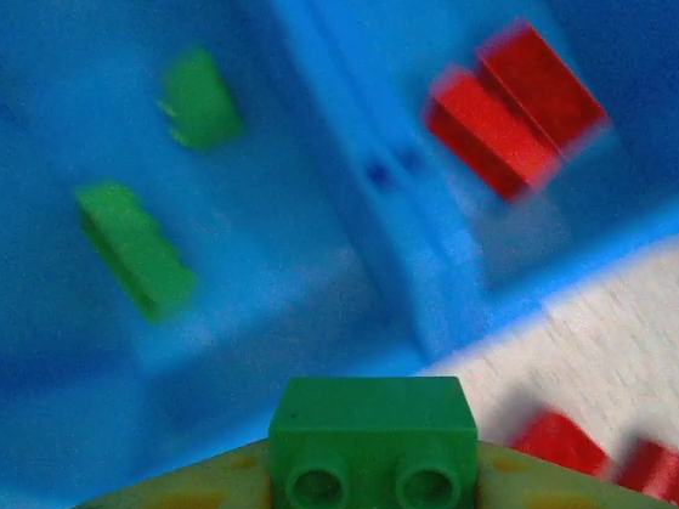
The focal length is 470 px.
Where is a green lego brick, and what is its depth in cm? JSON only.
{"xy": [373, 469], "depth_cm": 7.1}
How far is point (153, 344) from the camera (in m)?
0.241
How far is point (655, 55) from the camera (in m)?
0.207
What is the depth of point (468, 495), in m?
0.072
